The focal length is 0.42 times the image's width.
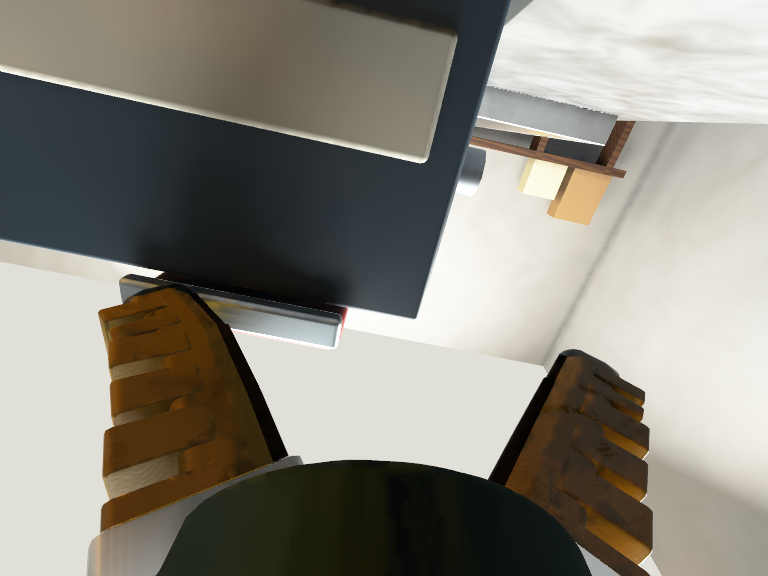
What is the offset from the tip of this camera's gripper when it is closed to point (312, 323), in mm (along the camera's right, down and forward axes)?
(-21, -11, -9)

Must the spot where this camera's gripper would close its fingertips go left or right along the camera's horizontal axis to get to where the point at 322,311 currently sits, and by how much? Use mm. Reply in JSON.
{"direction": "left", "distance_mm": 19}

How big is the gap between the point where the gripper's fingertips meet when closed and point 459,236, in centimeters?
224.5

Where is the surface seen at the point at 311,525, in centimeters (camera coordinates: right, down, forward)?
(-0.8, 2.5, 3.6)

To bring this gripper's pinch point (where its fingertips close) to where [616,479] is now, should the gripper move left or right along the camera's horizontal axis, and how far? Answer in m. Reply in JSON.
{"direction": "right", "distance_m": 0.049}

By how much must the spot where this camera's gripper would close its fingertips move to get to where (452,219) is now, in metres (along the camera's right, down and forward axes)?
(0.448, -0.470, 2.107)

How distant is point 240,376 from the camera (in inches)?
3.01

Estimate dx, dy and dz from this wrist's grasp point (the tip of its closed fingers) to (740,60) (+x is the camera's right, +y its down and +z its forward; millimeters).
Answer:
(209, -155, 82)

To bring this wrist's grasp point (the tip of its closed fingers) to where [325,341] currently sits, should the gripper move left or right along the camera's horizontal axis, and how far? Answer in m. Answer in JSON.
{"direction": "left", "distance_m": 0.018}

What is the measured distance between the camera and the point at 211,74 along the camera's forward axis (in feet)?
0.27

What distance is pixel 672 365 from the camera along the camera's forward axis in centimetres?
162.8

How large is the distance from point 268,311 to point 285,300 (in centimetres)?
1.7

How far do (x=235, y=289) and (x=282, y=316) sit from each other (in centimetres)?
2.8

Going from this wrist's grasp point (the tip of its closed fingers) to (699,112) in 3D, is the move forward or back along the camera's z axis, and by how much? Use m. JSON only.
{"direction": "forward", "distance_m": 0.256}

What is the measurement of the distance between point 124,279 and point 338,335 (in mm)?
68

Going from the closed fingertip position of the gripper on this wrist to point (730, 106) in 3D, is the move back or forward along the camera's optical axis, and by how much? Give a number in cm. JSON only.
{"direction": "forward", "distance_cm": 19.8}

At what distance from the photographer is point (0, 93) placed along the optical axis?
89mm

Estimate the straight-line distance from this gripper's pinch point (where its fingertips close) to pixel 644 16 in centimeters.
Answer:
21.2

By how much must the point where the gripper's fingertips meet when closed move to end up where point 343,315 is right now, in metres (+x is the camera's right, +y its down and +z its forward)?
(-0.014, -0.012, 0.009)

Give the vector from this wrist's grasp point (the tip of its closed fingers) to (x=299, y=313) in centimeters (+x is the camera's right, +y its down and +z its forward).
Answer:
(-2.5, -1.5, -0.9)
